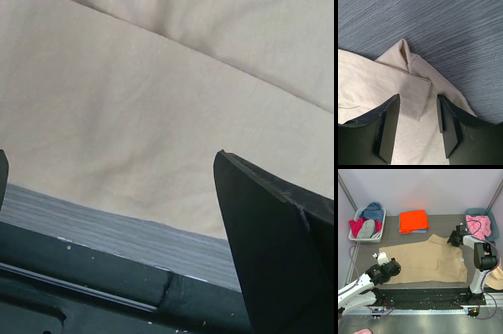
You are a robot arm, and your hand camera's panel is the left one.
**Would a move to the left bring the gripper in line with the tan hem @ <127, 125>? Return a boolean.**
false

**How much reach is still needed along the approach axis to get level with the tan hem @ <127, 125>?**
7.7 centimetres.

